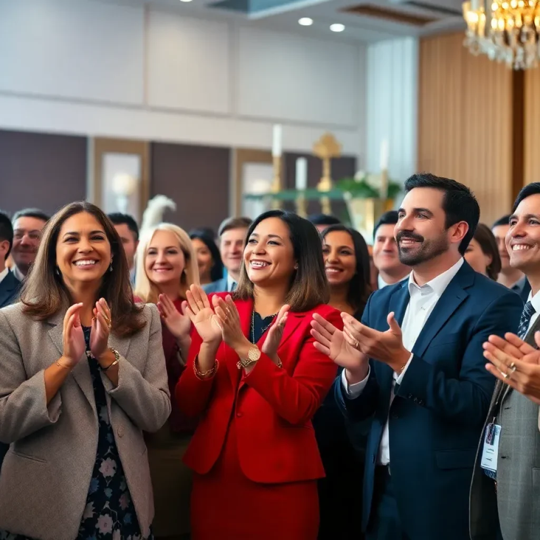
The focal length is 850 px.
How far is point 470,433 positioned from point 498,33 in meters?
5.09

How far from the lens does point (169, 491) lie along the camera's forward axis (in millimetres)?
3258

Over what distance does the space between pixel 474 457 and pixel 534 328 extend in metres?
0.51

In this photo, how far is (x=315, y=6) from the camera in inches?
391

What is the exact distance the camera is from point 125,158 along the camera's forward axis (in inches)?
395

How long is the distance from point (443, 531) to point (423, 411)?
37 cm

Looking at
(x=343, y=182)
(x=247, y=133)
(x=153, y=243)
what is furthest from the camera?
(x=247, y=133)

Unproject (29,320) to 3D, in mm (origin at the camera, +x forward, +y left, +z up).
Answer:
(2697, 762, -160)

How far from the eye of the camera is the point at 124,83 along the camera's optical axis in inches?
392

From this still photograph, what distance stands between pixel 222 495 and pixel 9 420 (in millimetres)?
758

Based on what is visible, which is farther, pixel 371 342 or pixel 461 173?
pixel 461 173

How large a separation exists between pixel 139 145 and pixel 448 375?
26.2ft

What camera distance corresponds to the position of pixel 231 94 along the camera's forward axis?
10.8m

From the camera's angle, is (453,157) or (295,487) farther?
(453,157)

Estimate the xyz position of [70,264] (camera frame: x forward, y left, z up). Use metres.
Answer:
(2.80, 0.66, 0.02)

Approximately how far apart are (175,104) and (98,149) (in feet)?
3.82

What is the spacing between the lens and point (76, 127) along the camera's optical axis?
31.7 feet

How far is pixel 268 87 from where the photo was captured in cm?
1112

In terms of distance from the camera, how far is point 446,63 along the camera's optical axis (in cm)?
1129

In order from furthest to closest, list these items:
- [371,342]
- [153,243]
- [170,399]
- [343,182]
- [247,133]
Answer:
[247,133] > [343,182] > [153,243] > [170,399] > [371,342]

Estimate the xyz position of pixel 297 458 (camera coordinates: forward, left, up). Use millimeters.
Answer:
(2805, -90, -622)

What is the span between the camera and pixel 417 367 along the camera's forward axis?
8.24 ft

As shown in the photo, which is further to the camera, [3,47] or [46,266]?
[3,47]
